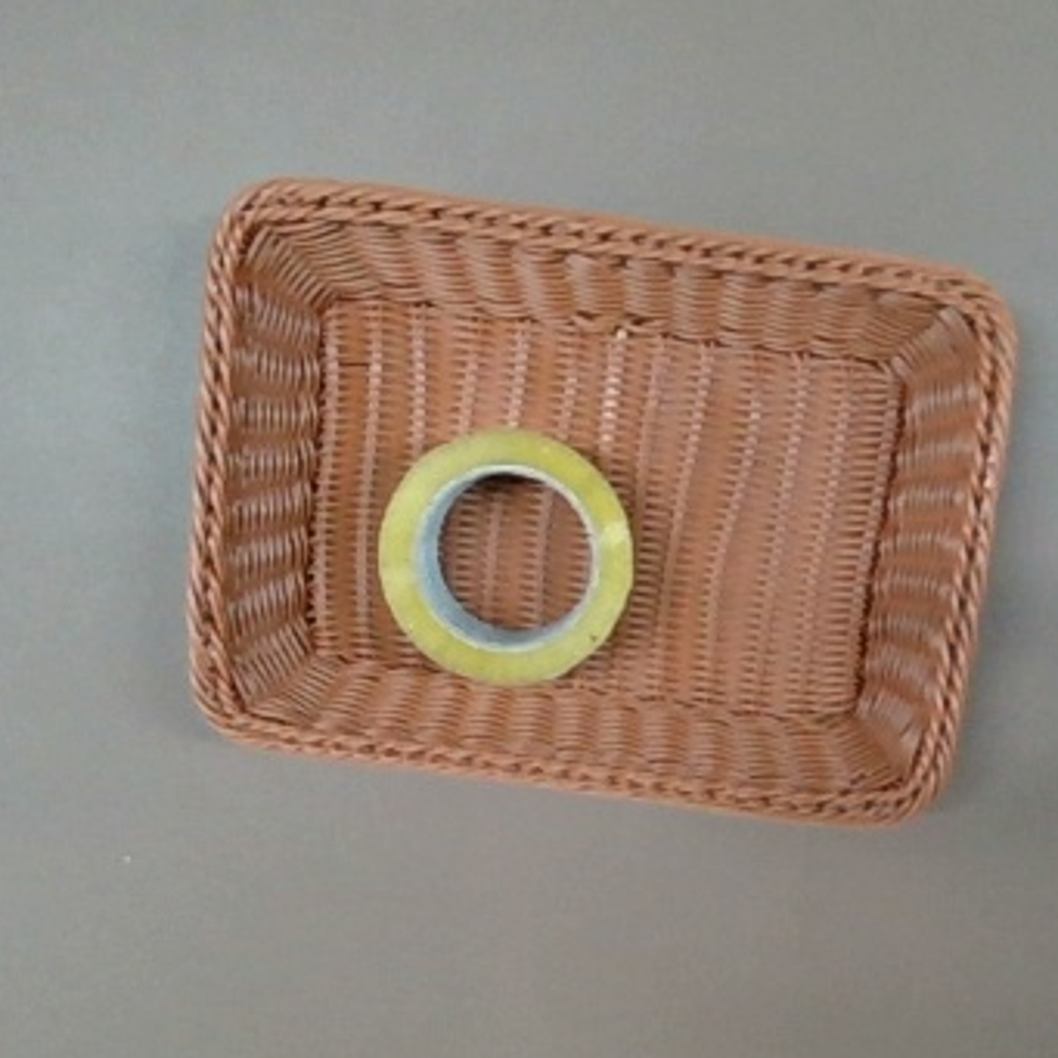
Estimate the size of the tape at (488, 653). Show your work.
Physical span: about 11.2 cm
Edge pixels: (505, 429), (505, 684)
Span in pixels = 684 - 429 = 255 px
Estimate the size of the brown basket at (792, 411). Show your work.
Physical span: about 34.3 cm
Edge pixels: (201, 451), (985, 556)
Span in pixels = sqrt((985 - 201)^2 + (556 - 451)^2) = 791 px
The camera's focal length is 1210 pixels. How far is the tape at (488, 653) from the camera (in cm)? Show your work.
Depth = focal length * physical span / span in pixels = 1210 * 11.2 / 255 = 53.1 cm
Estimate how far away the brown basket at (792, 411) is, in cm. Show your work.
Depth = focal length * physical span / span in pixels = 1210 * 34.3 / 791 = 52.5 cm
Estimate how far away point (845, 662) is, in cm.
59.1
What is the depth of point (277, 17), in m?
0.543
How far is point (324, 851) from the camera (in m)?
0.612
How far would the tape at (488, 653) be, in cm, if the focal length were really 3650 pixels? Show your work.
Depth = focal length * physical span / span in pixels = 3650 * 11.2 / 255 = 160.3 cm
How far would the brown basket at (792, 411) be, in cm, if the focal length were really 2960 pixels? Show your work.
Depth = focal length * physical span / span in pixels = 2960 * 34.3 / 791 = 128.4 cm
